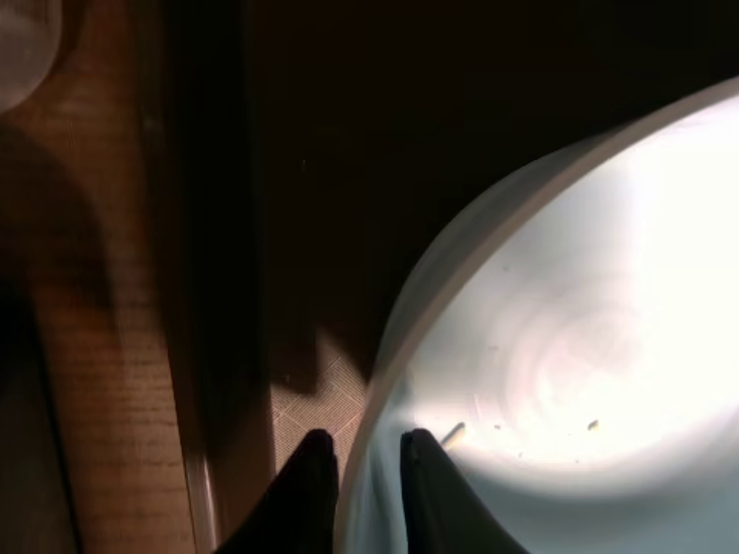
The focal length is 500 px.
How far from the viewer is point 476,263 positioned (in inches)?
3.81

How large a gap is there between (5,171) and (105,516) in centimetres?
7.7

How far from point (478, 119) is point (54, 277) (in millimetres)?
86

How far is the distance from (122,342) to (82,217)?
2.6 centimetres

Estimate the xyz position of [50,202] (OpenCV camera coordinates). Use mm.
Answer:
(-58, -14, 90)

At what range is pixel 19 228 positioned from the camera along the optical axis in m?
0.09

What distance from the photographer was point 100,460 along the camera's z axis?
0.11 meters

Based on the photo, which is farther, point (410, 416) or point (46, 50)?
point (410, 416)

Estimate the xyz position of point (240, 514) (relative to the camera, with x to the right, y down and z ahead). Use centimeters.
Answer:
(-3.0, 5.5, 11.5)

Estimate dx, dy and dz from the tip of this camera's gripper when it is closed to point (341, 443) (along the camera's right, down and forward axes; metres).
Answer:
(-0.005, 0.003, 0.016)

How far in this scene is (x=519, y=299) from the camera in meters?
0.10

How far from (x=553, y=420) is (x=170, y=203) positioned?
9.4cm

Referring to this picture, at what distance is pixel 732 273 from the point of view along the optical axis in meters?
0.10

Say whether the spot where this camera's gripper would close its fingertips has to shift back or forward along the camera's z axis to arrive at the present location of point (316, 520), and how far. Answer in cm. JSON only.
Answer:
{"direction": "back", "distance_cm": 2.6}

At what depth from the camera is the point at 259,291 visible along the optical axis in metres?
0.10

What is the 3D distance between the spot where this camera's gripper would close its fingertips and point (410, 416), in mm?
16

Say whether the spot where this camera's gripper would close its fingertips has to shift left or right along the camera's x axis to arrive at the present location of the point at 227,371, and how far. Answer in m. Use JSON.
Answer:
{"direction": "left", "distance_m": 0.028}

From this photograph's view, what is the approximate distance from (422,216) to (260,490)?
0.234 ft

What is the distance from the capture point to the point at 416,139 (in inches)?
3.70

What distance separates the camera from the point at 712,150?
95 mm

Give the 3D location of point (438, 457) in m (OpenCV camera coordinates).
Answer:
(0.011, 0.029, 0.079)

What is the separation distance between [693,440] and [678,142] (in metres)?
0.07

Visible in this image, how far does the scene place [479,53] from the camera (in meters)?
0.09
